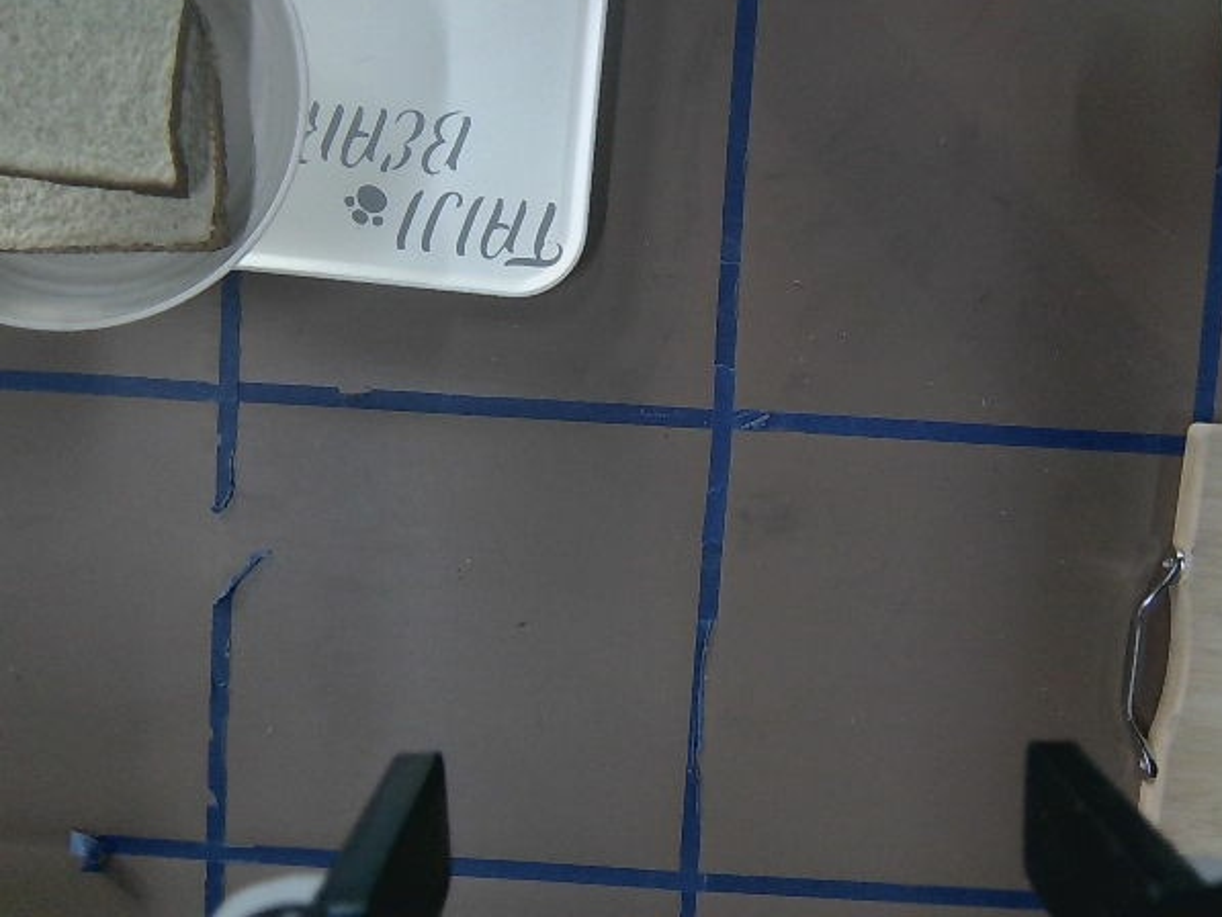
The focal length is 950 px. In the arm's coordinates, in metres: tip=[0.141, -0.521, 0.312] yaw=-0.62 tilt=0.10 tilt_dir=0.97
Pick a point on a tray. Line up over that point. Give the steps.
Tray: at (453, 46)
Going straight down, the gripper lands at: (688, 534)
Gap right in the picture ≈ -0.106 m
Gap up in the picture ≈ 0.239 m
Picture right, in the arm's axes = (cos(yaw), sin(yaw)) = (cos(-0.62), sin(-0.62)) = (0.814, -0.581)
Picture up, in the arm's axes = (-sin(yaw), cos(yaw)) = (0.581, 0.814)
Move = gap right × picture right + gap up × picture up = -0.106 × (0.814, -0.581) + 0.239 × (0.581, 0.814) = (0.053, 0.256) m
Target = tip + move = (0.141, -0.521) + (0.053, 0.256) = (0.194, -0.265) m
Distance to move = √(0.053² + 0.256²) = 0.261 m
Lined up to begin with (within 0.02 m)? 0.261 ≥ 0.02, so no
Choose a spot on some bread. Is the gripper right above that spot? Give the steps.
Bread: at (93, 5)
Going straight down, the gripper lands at: (688, 534)
Gap right in the picture ≈ -0.214 m
Gap up in the picture ≈ 0.213 m
Picture right, in the arm's axes = (cos(yaw), sin(yaw)) = (cos(-0.62), sin(-0.62)) = (0.814, -0.581)
Picture up, in the arm's axes = (-sin(yaw), cos(yaw)) = (0.581, 0.814)
Move = gap right × picture right + gap up × picture up = -0.214 × (0.814, -0.581) + 0.213 × (0.581, 0.814) = (-0.050, 0.298) m
Target = tip + move = (0.141, -0.521) + (-0.050, 0.298) = (0.091, -0.223) m
Distance to move = √((-0.050)² + 0.298²) = 0.302 m
Lined up (within 0.02 m)? 0.302 ≥ 0.02, so no
